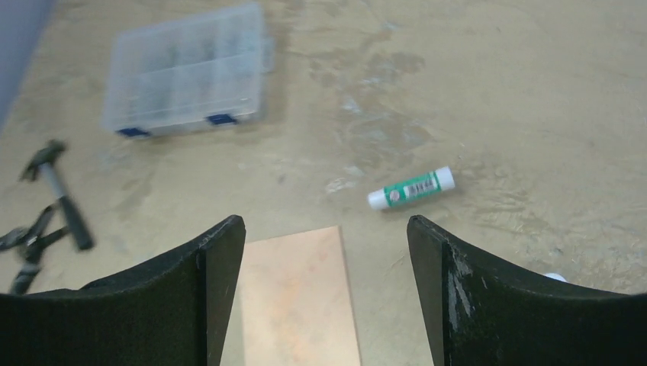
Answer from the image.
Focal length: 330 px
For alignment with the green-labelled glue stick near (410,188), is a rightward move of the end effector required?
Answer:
yes
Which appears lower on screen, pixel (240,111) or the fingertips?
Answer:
the fingertips
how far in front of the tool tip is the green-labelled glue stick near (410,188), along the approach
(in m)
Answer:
about 0.123 m
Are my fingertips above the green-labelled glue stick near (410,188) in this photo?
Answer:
no
